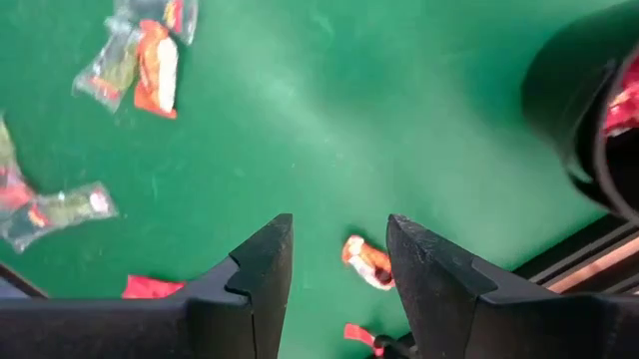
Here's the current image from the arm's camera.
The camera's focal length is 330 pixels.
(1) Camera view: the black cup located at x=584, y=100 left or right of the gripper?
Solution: Right.
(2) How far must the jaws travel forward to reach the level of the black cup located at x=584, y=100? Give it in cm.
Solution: 7.5 cm.
